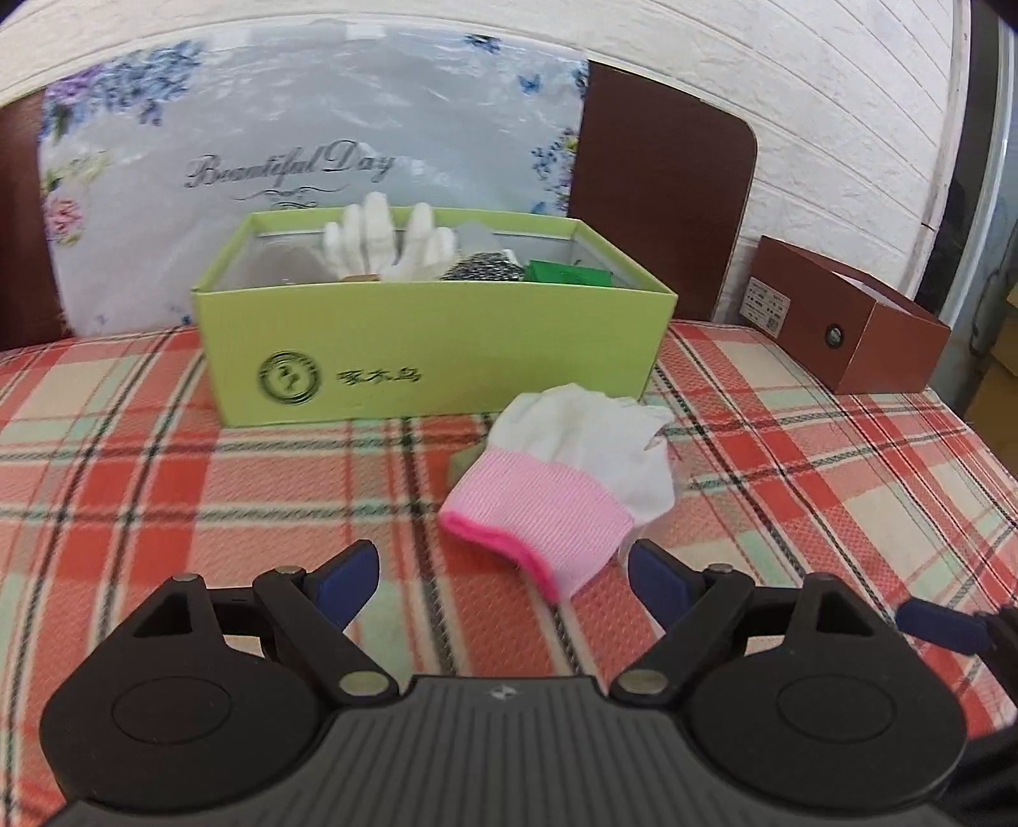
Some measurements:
<question>Which border of the frame, right or left, lies furthest from the brown box at (857, 334)?</question>
<answer>left</answer>
<question>Which side edge of the image, left or right, would the brown box at (857, 334) reach if pushed sideways along the longest route out?</question>
<answer>left</answer>
<question>Would turning the camera left swing it toward or away from the green box at (337, 348)?</question>
<answer>toward</answer>
<question>From the viewpoint of someone looking out from the camera, is the green box at (337, 348) on their right or left?</question>
<answer>left</answer>
